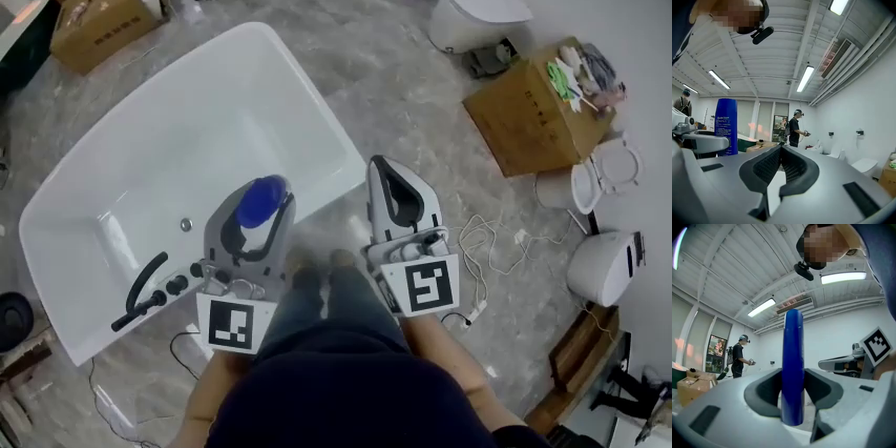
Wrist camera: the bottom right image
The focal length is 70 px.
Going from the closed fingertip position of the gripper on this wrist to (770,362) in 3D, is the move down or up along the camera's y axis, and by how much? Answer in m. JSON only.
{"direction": "down", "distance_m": 1.070}

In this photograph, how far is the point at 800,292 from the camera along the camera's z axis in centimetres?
165.6

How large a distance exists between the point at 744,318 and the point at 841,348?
3.987 metres

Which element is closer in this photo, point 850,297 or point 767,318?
point 850,297

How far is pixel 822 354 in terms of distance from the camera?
70.93 inches

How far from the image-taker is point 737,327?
2.917m

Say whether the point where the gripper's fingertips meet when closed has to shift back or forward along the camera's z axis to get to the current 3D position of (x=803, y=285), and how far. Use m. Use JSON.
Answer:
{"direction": "forward", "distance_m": 1.345}

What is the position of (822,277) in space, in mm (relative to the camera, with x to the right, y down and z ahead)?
(726, -1175, 915)

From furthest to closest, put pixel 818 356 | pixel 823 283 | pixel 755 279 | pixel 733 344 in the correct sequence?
pixel 733 344
pixel 818 356
pixel 755 279
pixel 823 283

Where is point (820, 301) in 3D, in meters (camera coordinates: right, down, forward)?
(1.208, -1.199, 1.900)

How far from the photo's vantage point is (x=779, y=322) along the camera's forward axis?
2547 mm

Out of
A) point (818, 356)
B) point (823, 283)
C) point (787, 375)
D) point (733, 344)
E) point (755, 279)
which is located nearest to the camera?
point (787, 375)

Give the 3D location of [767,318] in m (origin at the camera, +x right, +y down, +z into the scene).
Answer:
(-0.731, -0.796, 2.941)

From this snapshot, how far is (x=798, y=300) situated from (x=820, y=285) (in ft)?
2.628

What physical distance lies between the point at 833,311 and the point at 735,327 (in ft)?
13.529

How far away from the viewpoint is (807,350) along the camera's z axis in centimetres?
211.3

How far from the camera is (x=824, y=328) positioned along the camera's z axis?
197.6cm

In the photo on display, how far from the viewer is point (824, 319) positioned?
80.86 inches

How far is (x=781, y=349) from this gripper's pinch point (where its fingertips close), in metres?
2.658

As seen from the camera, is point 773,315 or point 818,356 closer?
point 818,356

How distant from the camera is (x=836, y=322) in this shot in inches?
69.77

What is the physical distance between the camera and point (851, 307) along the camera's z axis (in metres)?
1.443

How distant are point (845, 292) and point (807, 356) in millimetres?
2523

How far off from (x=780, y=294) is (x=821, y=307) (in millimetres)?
1312

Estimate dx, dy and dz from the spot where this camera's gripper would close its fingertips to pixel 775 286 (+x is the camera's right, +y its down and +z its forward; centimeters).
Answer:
(-27.3, -122.9, 127.4)

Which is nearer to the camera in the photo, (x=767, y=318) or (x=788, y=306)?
(x=788, y=306)

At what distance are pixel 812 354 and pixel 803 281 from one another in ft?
7.060
